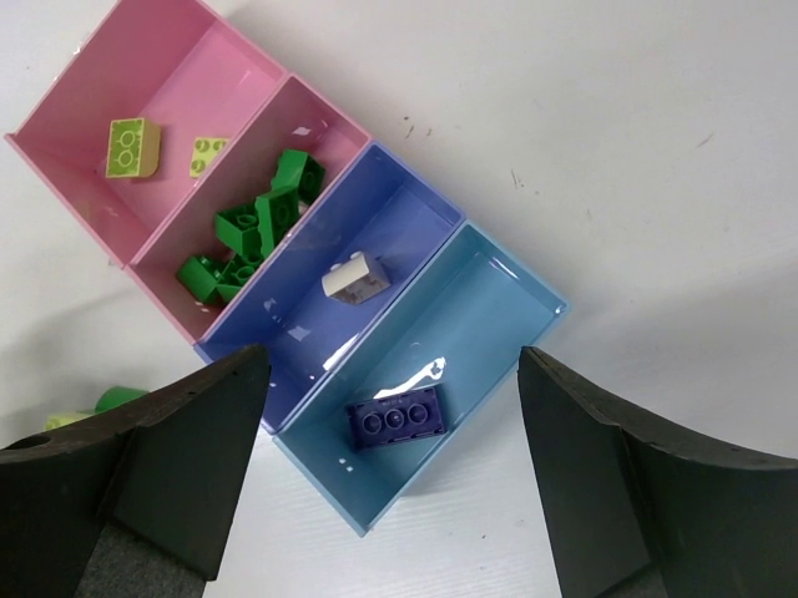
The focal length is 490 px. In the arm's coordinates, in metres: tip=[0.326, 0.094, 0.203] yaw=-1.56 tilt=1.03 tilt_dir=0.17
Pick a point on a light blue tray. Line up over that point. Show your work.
Light blue tray: at (458, 327)
Spot straight below the gripper: (473, 362)
Offset right in the image: about -0.010 m
Offset up in the image: about 0.024 m
Image right, in the arm's axes = (cos(yaw), sin(yaw)) = (cos(-1.56), sin(-1.56)) = (0.011, -1.000)
Image up, in the arm's axes = (-sin(yaw), cos(yaw)) = (1.000, 0.011)
Move = offset right * image right + offset up * image up = -0.010 * (0.011, -1.000) + 0.024 * (1.000, 0.011) = (0.024, 0.010) m
New position = tip + move = (0.326, 0.094) + (0.024, 0.010) = (0.350, 0.104) m
Length of the move = sqrt(0.024^2 + 0.010^2) = 0.026 m
Lined up before the move (within 0.02 m)? 0.026 >= 0.02, so no
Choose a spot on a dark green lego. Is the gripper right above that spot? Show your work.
Dark green lego: at (301, 173)
Spot straight below the gripper: (473, 362)
Offset right in the image: about -0.111 m
Offset up in the image: about 0.127 m
Image right, in the arm's axes = (cos(yaw), sin(yaw)) = (cos(-1.56), sin(-1.56)) = (0.011, -1.000)
Image up, in the arm's axes = (-sin(yaw), cos(yaw)) = (1.000, 0.011)
Move = offset right * image right + offset up * image up = -0.111 * (0.011, -1.000) + 0.127 * (1.000, 0.011) = (0.126, 0.112) m
New position = tip + move = (0.326, 0.094) + (0.126, 0.112) = (0.452, 0.206) m
Length of the move = sqrt(0.126^2 + 0.112^2) = 0.169 m
Lined up (within 0.02 m)? 0.169 >= 0.02, so no
